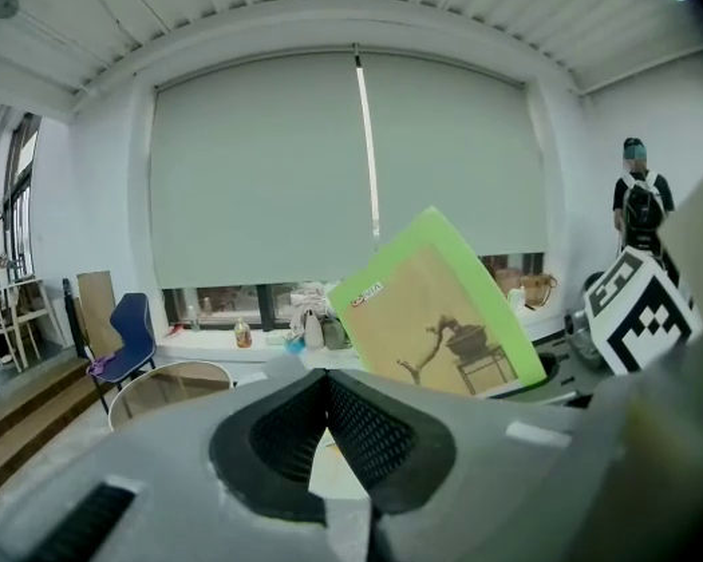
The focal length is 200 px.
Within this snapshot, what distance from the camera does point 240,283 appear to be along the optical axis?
1.304m

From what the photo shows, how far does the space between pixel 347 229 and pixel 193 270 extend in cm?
118.4

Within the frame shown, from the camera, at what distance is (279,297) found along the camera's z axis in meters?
1.570

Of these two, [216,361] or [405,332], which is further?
[216,361]

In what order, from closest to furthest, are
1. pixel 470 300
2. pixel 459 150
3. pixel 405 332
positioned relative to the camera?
1. pixel 470 300
2. pixel 405 332
3. pixel 459 150

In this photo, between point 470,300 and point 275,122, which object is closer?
point 470,300

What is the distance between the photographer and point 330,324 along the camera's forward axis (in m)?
1.256

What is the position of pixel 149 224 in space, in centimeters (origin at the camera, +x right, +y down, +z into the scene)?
(-158.9, -44.3, 110.5)

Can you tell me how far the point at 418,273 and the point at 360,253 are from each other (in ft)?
3.937

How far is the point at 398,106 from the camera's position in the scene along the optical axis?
1199 mm

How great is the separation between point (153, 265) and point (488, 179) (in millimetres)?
2782

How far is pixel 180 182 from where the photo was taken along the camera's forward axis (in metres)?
1.095

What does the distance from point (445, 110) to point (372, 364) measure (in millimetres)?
1904

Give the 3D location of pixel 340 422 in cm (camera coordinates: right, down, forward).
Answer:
(-0.4, 6.8, 8.7)

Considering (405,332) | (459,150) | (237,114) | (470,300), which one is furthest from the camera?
(459,150)

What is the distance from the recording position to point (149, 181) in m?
1.035

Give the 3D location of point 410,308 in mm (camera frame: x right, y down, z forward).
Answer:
(57, 26, 192)

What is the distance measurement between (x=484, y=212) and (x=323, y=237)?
1.263m

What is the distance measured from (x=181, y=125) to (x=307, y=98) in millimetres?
1029

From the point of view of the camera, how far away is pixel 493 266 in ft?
5.790

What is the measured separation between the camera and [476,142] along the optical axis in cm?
131.6

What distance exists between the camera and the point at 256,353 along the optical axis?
1214 mm

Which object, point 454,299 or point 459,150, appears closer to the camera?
point 454,299
